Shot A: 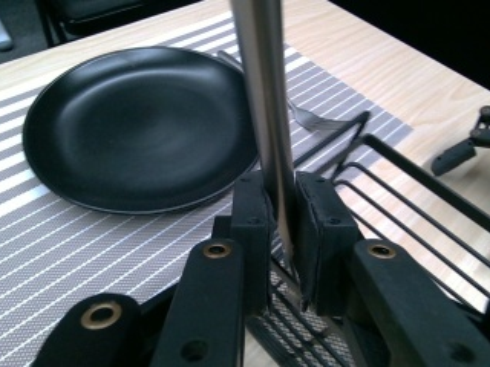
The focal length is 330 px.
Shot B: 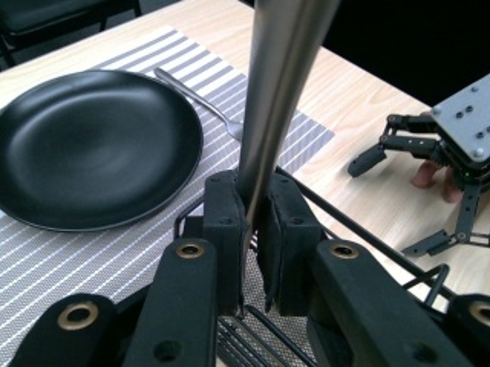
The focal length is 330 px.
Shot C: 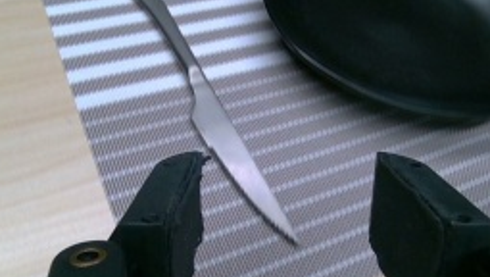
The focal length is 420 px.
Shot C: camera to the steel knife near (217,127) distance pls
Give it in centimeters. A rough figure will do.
25
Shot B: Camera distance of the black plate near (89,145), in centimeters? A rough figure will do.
33
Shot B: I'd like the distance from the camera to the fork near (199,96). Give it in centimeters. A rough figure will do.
40
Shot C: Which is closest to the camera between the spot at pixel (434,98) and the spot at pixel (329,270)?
spot at pixel (329,270)
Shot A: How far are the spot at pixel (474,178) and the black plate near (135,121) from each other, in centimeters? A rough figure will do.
33
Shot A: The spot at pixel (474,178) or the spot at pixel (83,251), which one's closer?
spot at pixel (83,251)
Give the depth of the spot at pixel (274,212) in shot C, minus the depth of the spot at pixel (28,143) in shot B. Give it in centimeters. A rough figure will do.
-10
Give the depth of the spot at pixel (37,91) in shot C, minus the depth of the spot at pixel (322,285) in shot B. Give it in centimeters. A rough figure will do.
18
